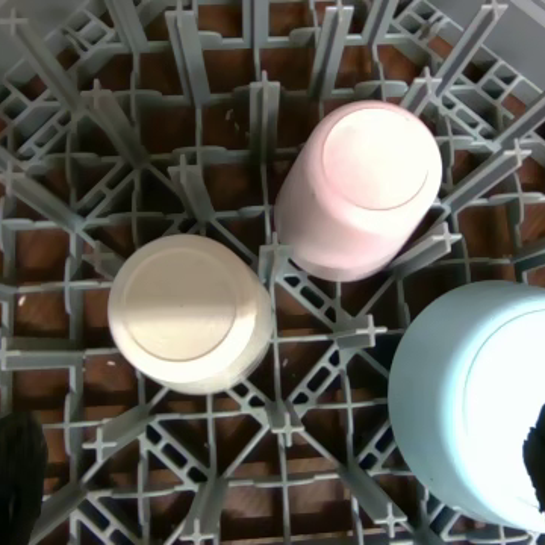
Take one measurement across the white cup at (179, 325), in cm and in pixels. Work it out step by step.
Physical size ≈ 5.7 cm
Edges: (137, 368), (243, 262)
Size in pixels = √((243 − 137)² + (368 − 262)²) = 150 px
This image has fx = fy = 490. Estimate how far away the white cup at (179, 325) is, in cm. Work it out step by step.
Depth = focal length × physical size ÷ size in pixels = 490 × 5.7 ÷ 150 = 18.6 cm
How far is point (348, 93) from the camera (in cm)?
30.8
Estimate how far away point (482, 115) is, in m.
0.318
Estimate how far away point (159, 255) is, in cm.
19.3
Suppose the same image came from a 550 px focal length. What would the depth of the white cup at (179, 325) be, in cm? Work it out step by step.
Depth = focal length × physical size ÷ size in pixels = 550 × 5.7 ÷ 150 = 20.9 cm
